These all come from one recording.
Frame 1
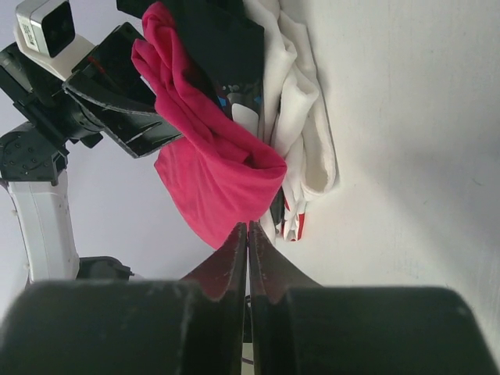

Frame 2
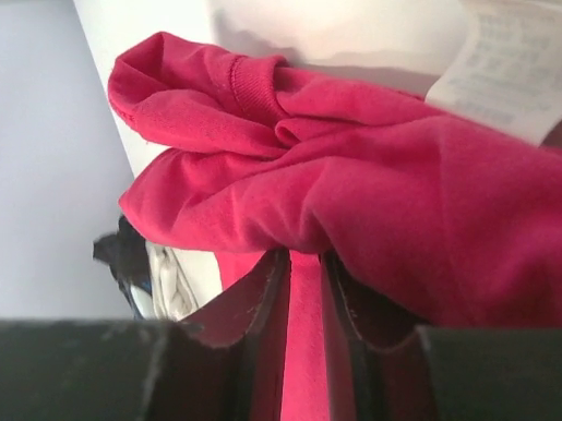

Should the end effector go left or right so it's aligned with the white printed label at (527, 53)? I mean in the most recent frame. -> Right.
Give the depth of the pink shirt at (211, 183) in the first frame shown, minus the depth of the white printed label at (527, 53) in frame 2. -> 16.0 centimeters.
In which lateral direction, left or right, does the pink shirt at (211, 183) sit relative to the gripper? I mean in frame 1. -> Left.
